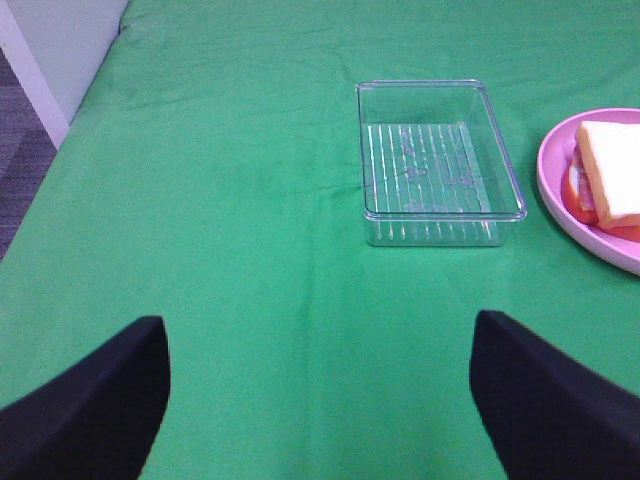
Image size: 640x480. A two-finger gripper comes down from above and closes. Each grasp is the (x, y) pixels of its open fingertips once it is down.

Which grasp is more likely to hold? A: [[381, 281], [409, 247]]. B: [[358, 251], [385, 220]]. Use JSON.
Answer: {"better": "B", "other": "finger_hits_object"}

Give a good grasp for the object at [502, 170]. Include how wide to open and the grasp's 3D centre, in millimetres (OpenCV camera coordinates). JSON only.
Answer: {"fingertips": [[463, 156], [514, 156]], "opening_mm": 50, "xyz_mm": [170, -61, 492]}

